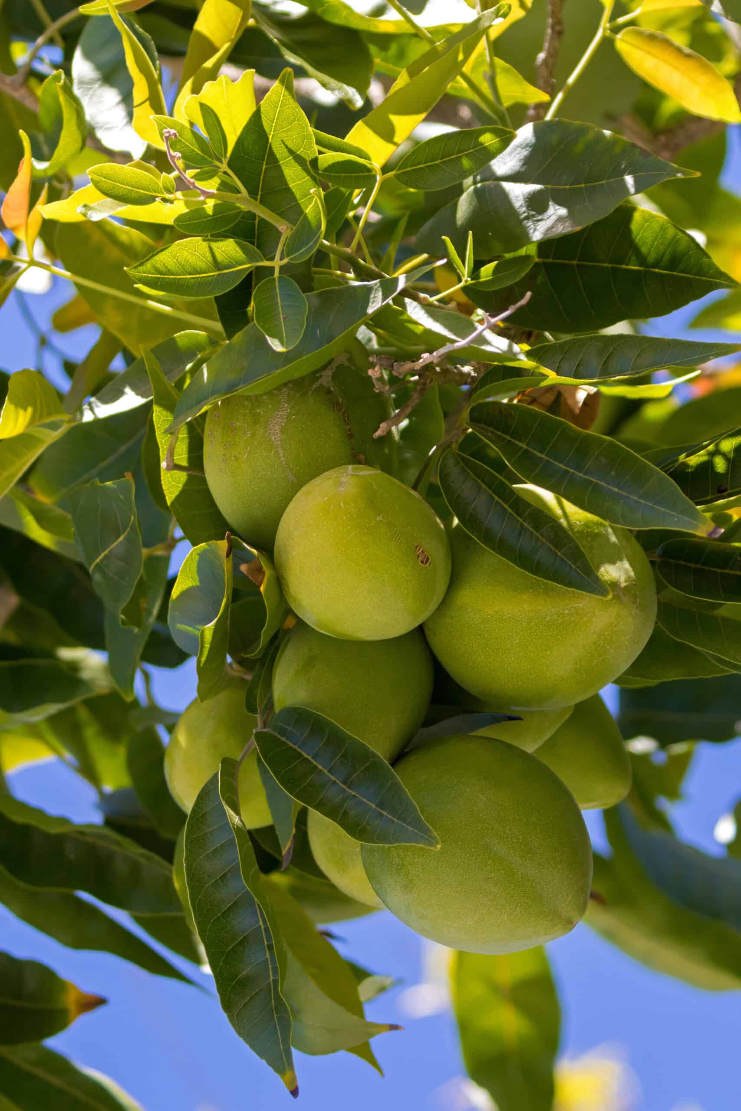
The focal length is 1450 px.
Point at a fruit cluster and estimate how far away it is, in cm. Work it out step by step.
Position in the image: (423, 667)
Edge pixels: (272, 391), (570, 929)
Apparent size = sqrt((570 - 272)**2 + (929 - 391)**2) = 615 px
Physical size ~ 19.7 cm
Distance = focal length * physical size / apparent size = 1450 * 19.7 / 615 = 46.4 cm
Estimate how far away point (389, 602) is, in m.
0.440
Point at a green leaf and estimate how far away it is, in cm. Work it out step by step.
Position in the image: (238, 921)
Edge pixels: (205, 784), (291, 1091)
Apparent size = sqrt((291 - 205)**2 + (1091 - 784)**2) = 319 px
Physical size ~ 9.7 cm
Distance = focal length * physical size / apparent size = 1450 * 9.7 / 319 = 44.1 cm
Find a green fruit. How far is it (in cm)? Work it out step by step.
Position in the image: (487, 850)
Edge pixels: (438, 741), (529, 945)
Apparent size = sqrt((529 - 438)**2 + (945 - 741)**2) = 223 px
Physical size ~ 7.1 cm
Distance = focal length * physical size / apparent size = 1450 * 7.1 / 223 = 46.2 cm
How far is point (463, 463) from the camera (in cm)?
47.1
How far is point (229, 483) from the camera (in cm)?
47.0
